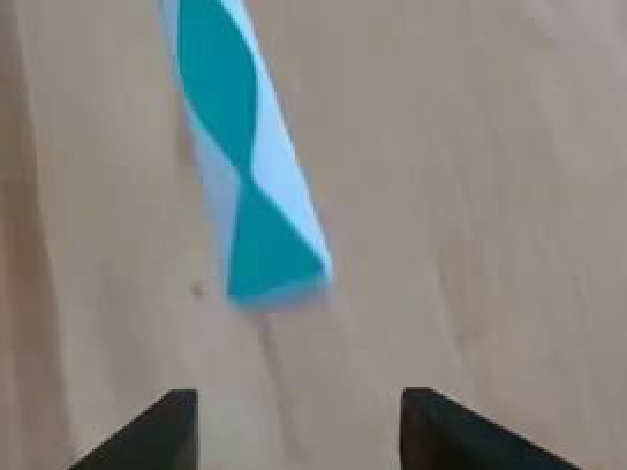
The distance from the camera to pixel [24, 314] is 15.2 centimetres.
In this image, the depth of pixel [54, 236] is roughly 16.1 centimetres.
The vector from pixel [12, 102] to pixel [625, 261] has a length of 16.6 centimetres.
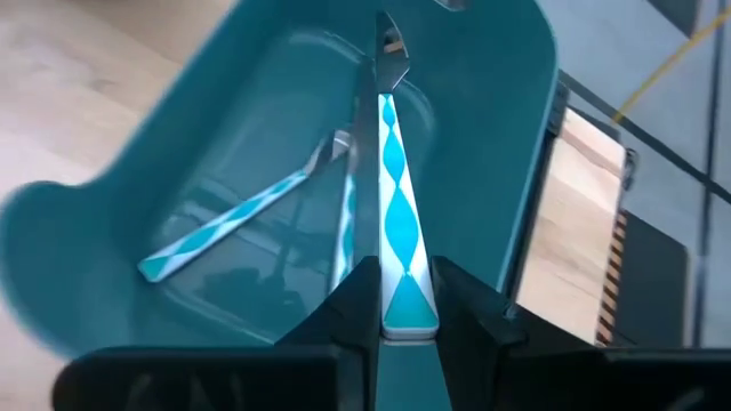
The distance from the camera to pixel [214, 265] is 23.9 centimetres.
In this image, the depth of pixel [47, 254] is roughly 13.3 centimetres.
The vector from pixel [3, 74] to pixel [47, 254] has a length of 17.0 centimetres.
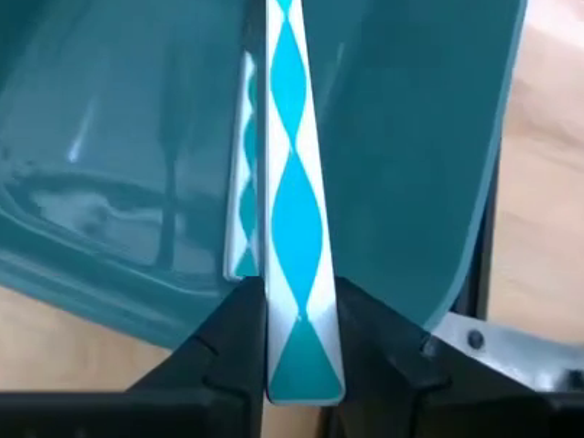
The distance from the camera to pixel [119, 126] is 21.8 centimetres.
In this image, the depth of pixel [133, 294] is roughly 19.7 centimetres.
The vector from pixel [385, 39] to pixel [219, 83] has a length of 8.8 centimetres.
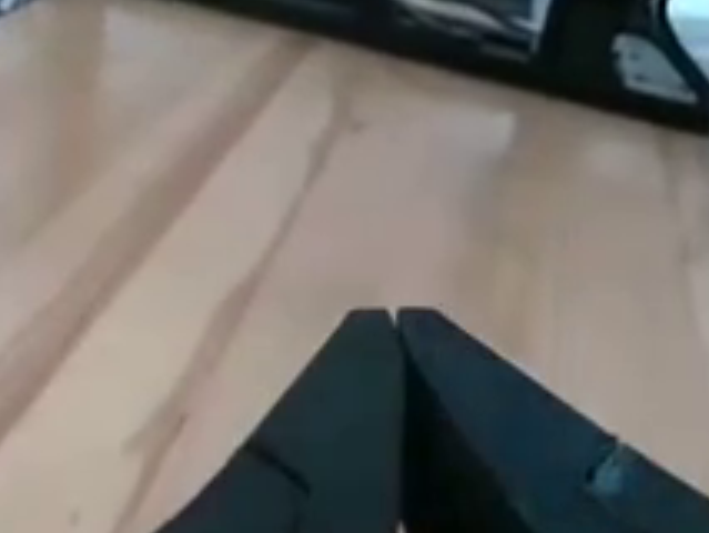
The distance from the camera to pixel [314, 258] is 46.0 centimetres.
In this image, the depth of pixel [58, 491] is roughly 31.1 centimetres.
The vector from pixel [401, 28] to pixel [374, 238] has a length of 27.1 centimetres.
